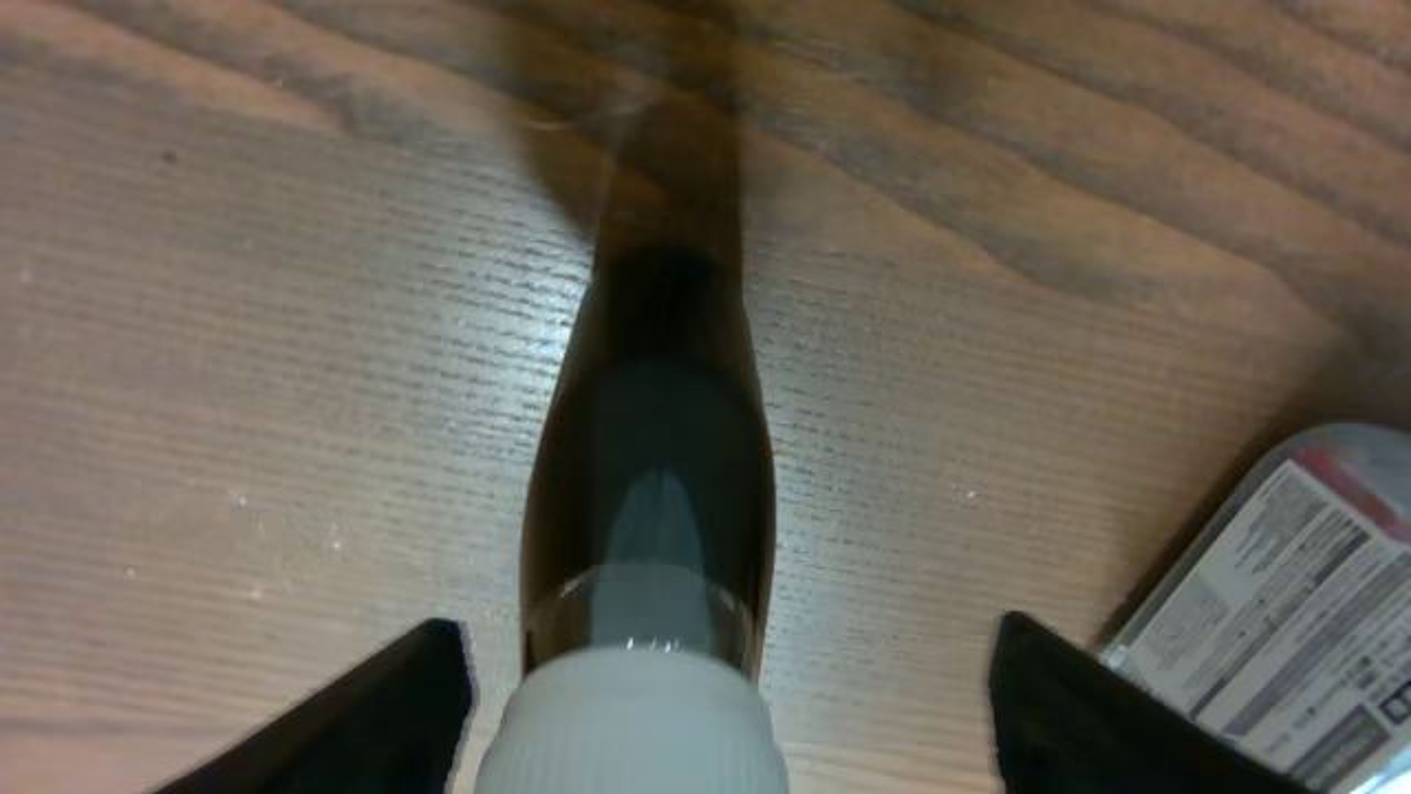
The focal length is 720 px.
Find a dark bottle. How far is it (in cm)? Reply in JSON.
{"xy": [649, 517], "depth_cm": 8.0}
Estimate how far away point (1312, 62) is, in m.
0.131
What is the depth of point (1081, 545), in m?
0.189
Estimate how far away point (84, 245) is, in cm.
13.9
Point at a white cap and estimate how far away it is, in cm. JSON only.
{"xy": [629, 720], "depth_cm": 6.0}
